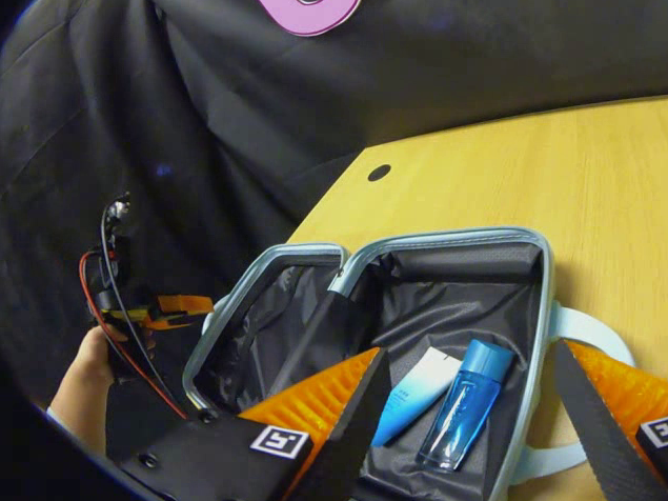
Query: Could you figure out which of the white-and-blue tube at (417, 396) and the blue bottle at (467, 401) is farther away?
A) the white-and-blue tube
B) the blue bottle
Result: A)
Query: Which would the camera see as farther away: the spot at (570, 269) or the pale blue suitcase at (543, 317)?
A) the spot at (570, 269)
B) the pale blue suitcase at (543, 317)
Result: A)
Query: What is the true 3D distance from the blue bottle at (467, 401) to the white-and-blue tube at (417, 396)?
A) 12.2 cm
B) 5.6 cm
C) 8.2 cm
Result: B)
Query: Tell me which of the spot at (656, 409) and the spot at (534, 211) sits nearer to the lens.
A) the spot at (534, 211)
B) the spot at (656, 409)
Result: B)
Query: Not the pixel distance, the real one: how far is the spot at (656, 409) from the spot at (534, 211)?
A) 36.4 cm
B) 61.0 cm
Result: A)
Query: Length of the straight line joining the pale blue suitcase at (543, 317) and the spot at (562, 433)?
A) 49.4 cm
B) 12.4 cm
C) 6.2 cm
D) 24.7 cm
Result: B)
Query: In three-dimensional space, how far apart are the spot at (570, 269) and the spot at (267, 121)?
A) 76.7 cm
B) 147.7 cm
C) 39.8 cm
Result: A)
